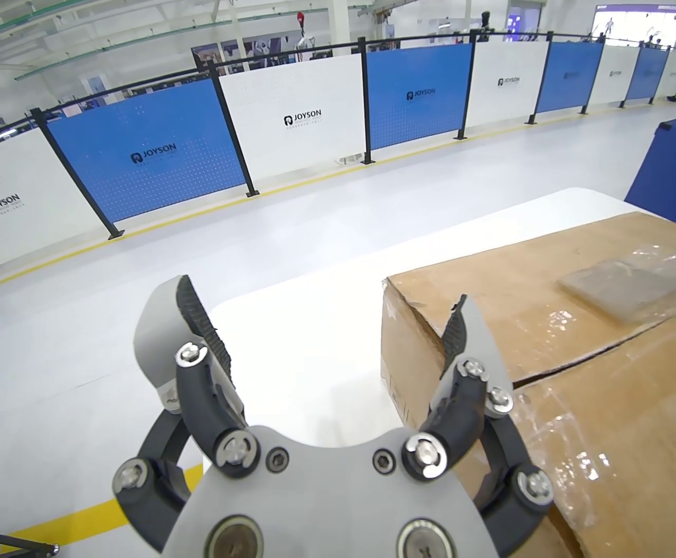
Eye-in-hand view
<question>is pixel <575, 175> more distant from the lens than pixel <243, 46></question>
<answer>No.</answer>
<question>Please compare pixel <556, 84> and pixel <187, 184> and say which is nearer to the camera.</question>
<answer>Pixel <187, 184>.</answer>
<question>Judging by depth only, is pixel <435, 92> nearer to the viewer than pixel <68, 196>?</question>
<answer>No.</answer>
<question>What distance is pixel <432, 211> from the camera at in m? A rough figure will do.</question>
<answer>Approximately 2.0 meters.</answer>
